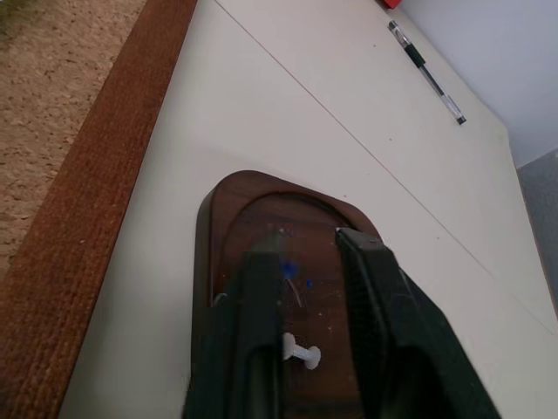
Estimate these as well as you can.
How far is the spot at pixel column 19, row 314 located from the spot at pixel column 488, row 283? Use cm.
27.2 cm.
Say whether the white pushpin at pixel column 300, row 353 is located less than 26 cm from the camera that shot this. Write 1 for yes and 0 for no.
1
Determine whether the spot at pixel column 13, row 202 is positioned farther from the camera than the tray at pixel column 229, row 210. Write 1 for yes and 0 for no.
0
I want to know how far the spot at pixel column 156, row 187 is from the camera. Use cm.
11.4 cm.
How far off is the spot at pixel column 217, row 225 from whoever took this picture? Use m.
0.113 m.
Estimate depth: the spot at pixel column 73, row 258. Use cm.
7.9 cm.
